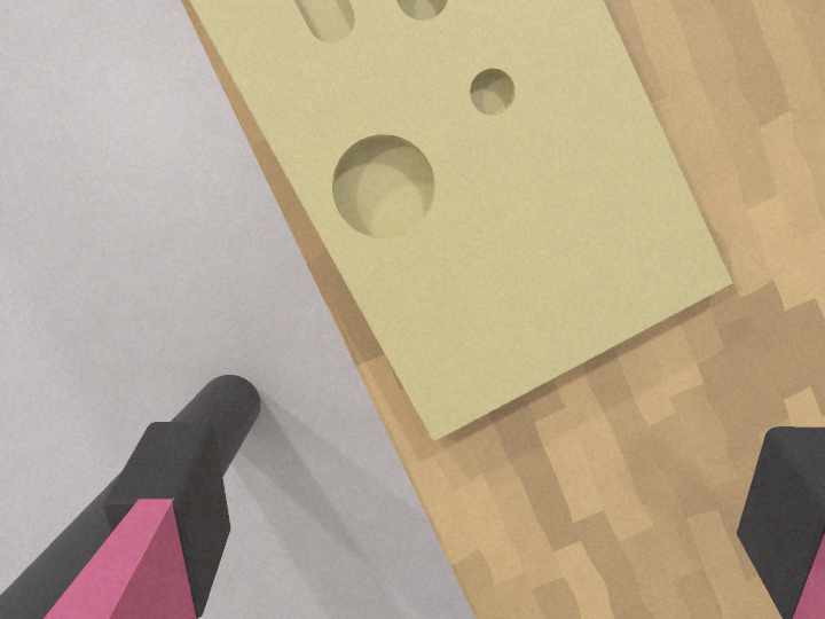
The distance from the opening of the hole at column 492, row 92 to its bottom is 8 mm.
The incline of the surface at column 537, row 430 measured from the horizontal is 0°.
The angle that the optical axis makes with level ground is 81°.
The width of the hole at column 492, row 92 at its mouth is 16 mm.
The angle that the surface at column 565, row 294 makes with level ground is 0°.
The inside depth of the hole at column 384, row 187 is 12 mm.
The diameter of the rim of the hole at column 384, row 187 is 37 mm.
